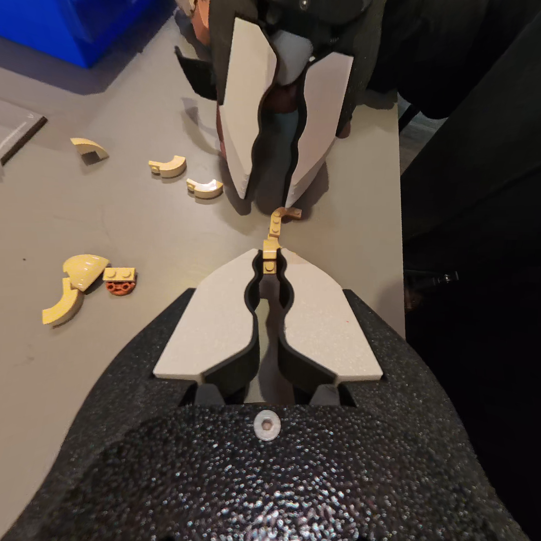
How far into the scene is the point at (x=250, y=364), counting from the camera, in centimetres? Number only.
7.3
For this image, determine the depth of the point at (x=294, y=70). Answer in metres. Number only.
0.156
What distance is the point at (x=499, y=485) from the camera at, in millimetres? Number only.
142
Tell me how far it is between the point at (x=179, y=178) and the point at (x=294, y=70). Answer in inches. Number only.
4.4
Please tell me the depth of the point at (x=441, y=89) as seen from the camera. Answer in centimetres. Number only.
27.8
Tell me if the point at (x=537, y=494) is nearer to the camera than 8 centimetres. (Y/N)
N.
